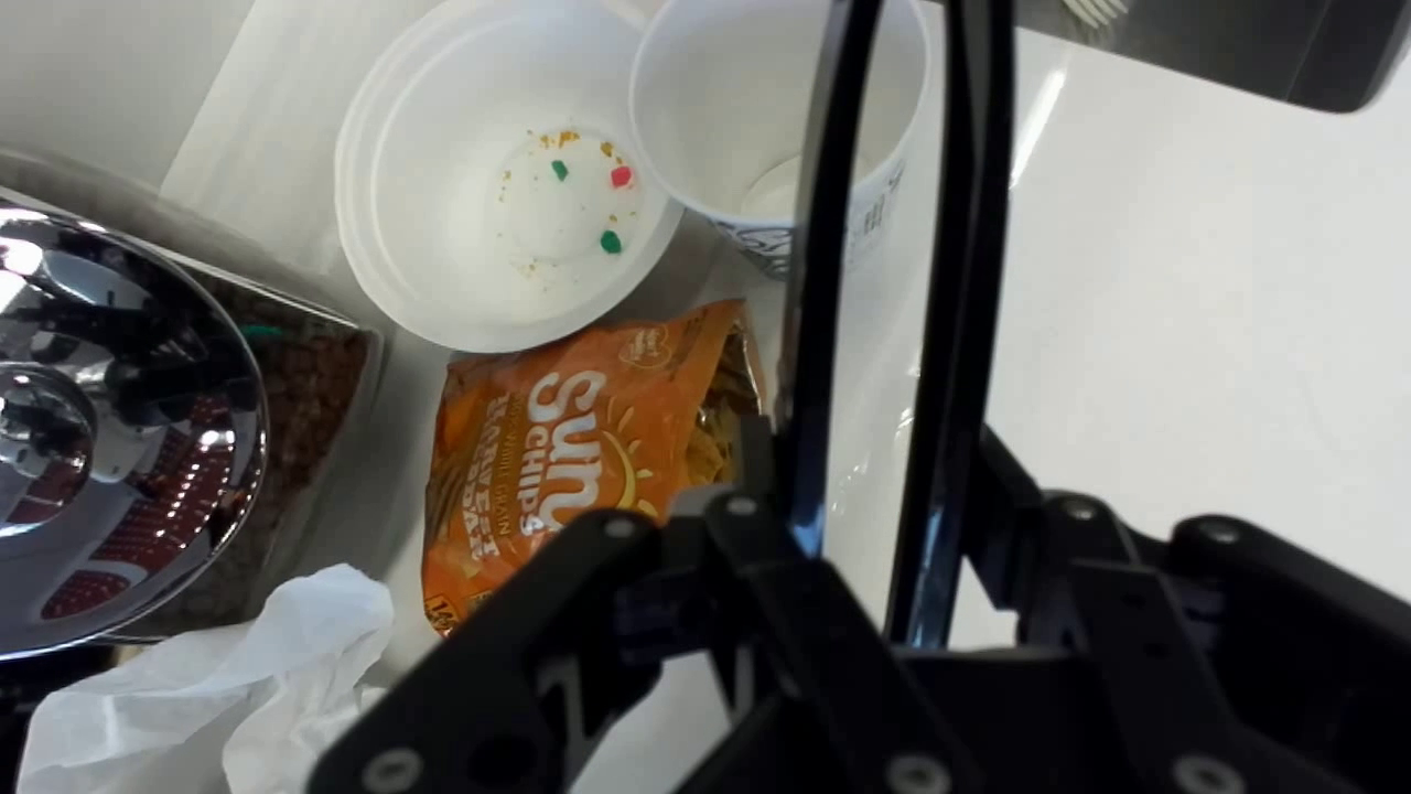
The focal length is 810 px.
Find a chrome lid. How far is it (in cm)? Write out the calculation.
Position in the image: (144, 464)
Endpoints: (133, 244), (133, 622)
Size in the image = 622 - 244 = 378 px
Actual size ~ 11.6 cm
Distance = focal length * actual size / size in the image = 810 * 11.6 / 378 = 24.9 cm
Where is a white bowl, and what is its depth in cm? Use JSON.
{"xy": [420, 211], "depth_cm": 36.0}
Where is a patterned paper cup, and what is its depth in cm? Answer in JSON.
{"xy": [706, 121], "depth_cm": 28.9}
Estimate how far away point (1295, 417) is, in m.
0.292
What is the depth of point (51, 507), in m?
0.231
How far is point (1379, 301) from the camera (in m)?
0.291
